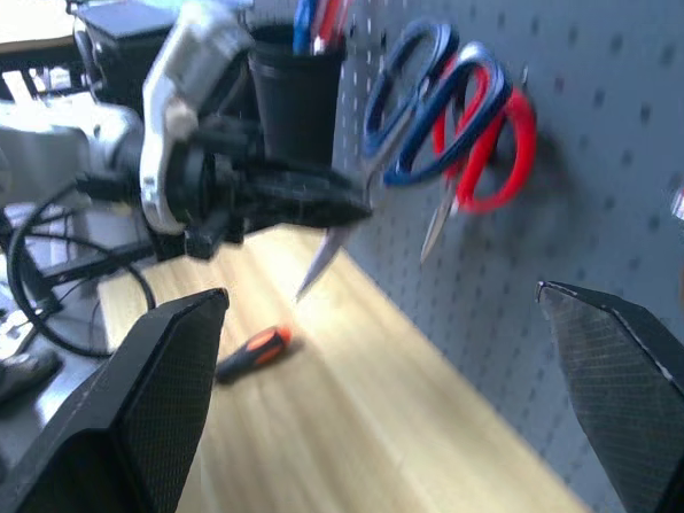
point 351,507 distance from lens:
33.1 centimetres
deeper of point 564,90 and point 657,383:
point 564,90
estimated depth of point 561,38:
22.6 centimetres
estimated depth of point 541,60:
23.9 centimetres
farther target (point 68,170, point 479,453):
point 479,453
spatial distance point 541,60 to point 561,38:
1.5 centimetres
